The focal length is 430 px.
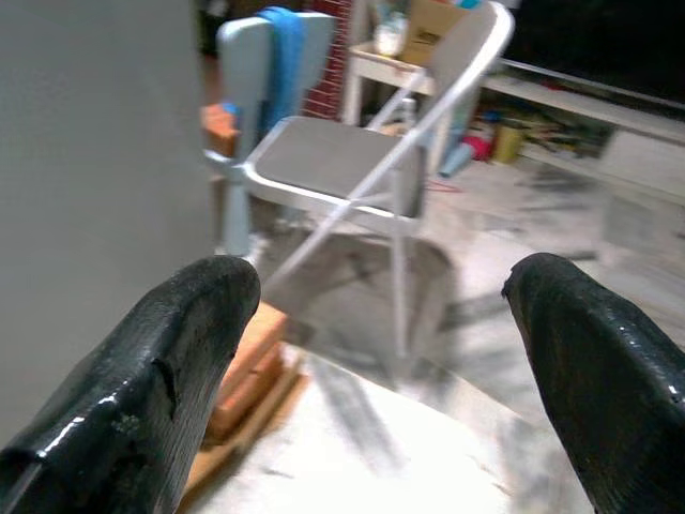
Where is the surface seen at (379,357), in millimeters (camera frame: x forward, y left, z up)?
(1008, -83, -243)

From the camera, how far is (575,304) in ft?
0.25

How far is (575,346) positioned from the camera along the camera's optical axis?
0.246 ft

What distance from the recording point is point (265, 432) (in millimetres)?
843

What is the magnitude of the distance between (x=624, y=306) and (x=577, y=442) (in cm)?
2.5

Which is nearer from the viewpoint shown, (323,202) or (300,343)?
(323,202)

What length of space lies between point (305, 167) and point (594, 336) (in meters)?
0.83

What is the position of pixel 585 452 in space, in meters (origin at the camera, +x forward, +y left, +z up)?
(0.073, -0.041, -0.034)

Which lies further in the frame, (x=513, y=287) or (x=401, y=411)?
(x=401, y=411)

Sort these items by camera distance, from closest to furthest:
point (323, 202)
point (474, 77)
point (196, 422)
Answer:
point (196, 422)
point (474, 77)
point (323, 202)

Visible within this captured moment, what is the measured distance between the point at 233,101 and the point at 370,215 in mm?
427

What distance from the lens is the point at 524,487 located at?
0.83 meters

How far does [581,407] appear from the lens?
7.4 cm

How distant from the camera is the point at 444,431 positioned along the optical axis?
891 mm

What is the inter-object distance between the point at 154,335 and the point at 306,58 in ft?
3.60

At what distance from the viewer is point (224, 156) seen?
108.6 cm

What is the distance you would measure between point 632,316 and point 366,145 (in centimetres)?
95.5

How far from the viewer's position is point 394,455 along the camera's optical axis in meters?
0.84

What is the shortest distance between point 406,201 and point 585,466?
78.4 cm

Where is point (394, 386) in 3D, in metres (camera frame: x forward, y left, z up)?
(0.954, -0.112, -0.295)

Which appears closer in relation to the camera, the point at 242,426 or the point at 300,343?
the point at 242,426

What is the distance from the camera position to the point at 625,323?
67 mm

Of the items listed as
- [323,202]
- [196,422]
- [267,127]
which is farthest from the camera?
[267,127]
